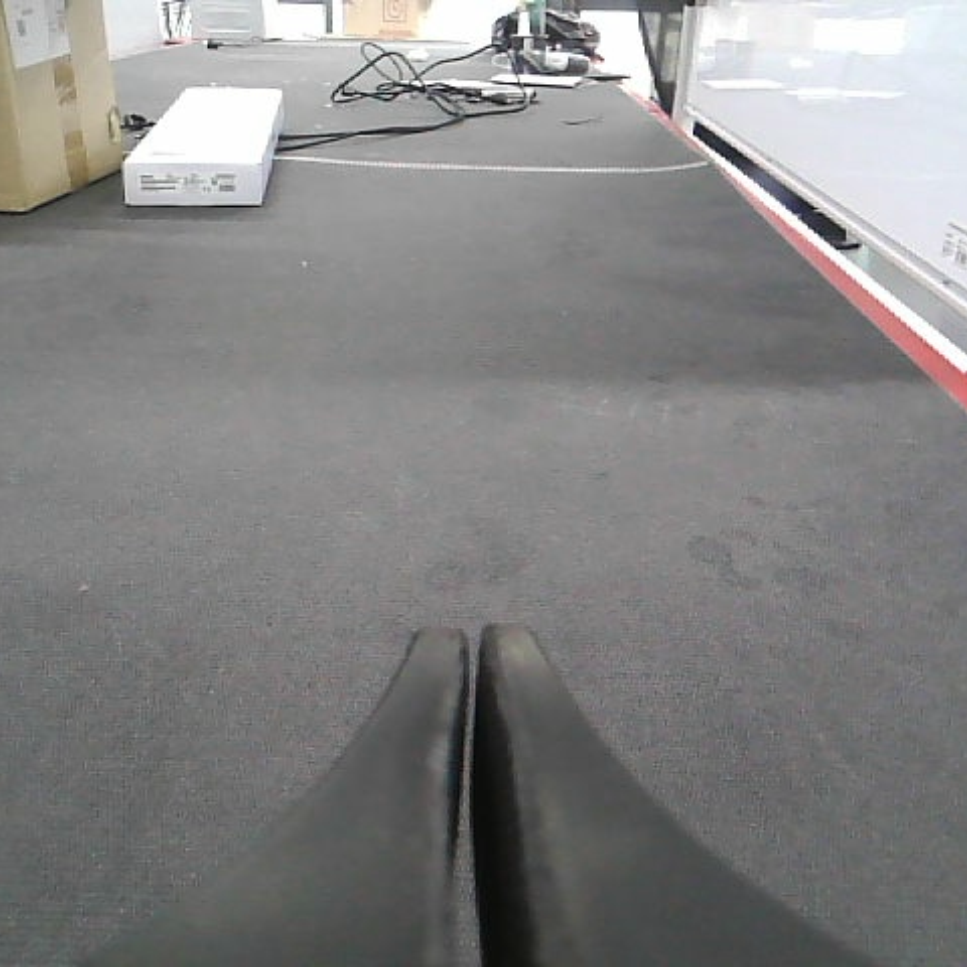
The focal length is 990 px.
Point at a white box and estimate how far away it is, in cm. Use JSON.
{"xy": [208, 152], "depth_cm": 107.7}
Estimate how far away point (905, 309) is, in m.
0.788
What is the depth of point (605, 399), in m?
0.622
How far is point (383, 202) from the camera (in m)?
1.097
